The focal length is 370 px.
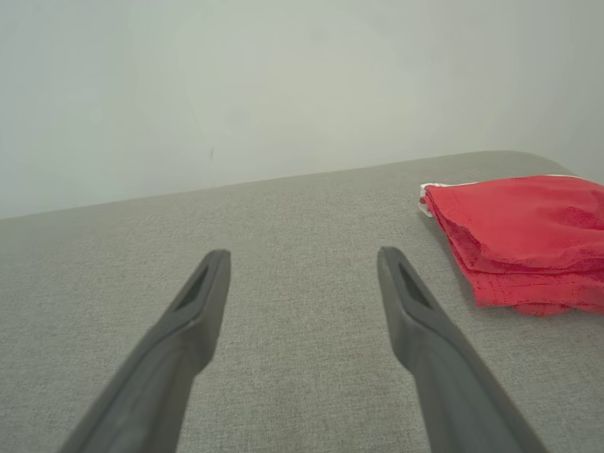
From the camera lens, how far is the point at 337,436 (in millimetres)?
190

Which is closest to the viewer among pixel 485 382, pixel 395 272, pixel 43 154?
pixel 485 382

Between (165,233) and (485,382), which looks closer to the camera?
(485,382)

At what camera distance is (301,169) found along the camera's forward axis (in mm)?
650

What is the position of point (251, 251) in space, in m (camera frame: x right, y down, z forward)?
(-0.045, 0.023, 0.333)

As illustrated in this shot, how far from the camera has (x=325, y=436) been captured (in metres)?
0.191

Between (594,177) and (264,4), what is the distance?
0.648 m

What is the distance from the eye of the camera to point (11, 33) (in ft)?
1.787

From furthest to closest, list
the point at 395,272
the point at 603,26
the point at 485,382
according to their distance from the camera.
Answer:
the point at 603,26, the point at 395,272, the point at 485,382

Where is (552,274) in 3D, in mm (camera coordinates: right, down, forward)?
(155, 30, 218)

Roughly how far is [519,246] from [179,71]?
1.745ft

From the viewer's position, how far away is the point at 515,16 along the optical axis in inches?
21.14

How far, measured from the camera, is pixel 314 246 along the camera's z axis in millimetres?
327

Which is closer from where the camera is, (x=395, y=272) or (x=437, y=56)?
(x=395, y=272)

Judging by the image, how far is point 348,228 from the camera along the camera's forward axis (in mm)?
347

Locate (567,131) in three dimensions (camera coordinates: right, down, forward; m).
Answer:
(0.460, -0.165, 0.619)

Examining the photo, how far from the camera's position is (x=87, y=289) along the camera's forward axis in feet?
1.035

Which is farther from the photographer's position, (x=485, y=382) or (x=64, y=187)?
(x=64, y=187)

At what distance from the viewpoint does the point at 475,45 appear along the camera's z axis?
556 mm

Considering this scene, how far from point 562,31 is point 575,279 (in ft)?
1.715

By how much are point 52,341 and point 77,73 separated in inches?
18.17

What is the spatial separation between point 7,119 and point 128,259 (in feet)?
1.468

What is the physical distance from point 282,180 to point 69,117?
0.385 m
